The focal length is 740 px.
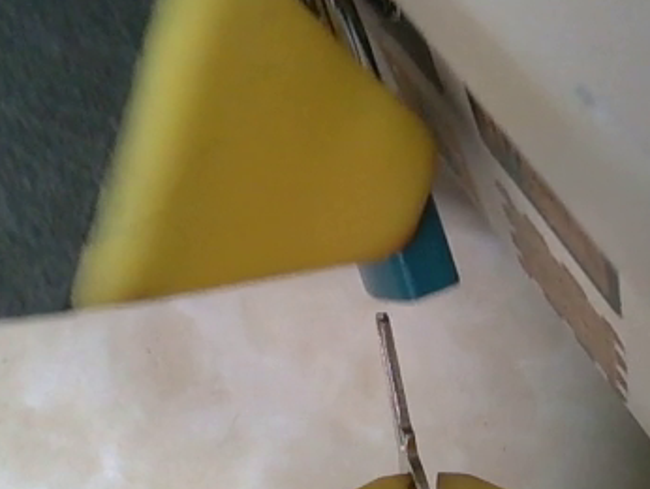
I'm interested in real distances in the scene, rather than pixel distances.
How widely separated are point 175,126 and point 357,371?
3.49 inches

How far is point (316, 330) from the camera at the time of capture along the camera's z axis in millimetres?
150

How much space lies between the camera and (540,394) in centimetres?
12.7

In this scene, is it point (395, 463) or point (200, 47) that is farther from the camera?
point (395, 463)

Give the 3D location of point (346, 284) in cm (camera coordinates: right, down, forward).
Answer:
(0.5, 0.8, 15.1)

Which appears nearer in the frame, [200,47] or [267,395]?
[200,47]

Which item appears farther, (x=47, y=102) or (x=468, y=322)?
(x=468, y=322)

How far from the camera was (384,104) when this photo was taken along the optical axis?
0.08m

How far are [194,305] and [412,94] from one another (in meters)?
0.08

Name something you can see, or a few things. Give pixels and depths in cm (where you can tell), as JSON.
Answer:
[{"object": "key", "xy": [401, 410]}, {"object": "padlock", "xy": [414, 264], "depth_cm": 8.7}]

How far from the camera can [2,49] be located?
0.06 meters

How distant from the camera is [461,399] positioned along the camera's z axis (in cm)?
13.2

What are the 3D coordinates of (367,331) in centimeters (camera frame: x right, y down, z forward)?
(0.9, 1.7, 14.5)

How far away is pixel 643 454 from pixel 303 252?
7.5cm

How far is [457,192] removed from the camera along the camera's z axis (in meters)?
0.15

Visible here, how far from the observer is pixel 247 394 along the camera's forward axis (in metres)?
0.15

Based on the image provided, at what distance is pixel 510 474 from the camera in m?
0.12

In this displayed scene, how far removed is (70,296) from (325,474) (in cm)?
8.6
